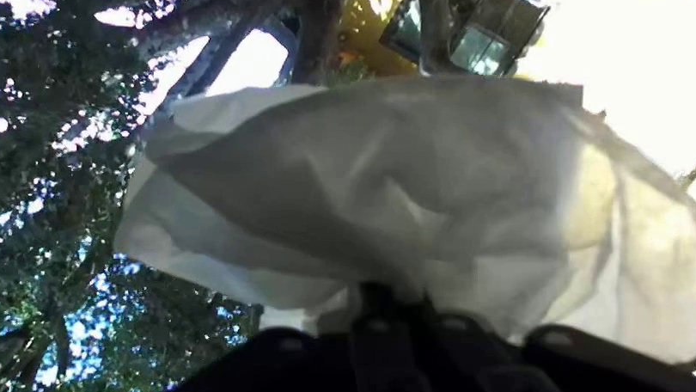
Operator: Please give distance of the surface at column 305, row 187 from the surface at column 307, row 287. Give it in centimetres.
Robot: They're about 2.6 centimetres apart.
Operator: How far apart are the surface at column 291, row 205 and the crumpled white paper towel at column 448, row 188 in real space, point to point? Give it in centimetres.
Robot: Roughly 3.5 centimetres.
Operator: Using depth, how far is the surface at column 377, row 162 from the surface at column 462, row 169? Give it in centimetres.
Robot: My estimate is 1.9 centimetres.
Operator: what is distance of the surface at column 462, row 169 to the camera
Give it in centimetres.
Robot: About 14.3 centimetres.
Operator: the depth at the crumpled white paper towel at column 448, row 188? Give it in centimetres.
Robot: I'd say 14.3 centimetres.
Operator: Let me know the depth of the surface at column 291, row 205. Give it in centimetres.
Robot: Somewhere near 14.2 centimetres.
